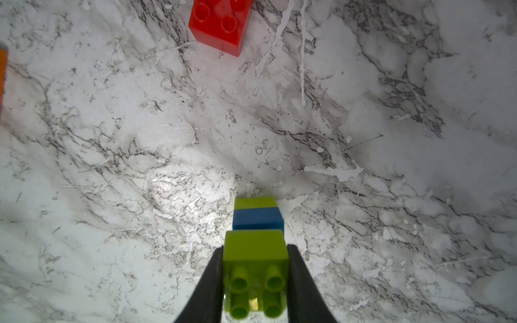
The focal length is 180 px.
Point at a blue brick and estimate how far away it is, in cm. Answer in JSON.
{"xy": [250, 219], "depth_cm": 11.4}
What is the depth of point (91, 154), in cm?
13.8
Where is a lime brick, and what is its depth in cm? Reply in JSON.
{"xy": [255, 256], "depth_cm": 8.2}
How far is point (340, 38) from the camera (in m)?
0.134
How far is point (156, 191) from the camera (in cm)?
14.5
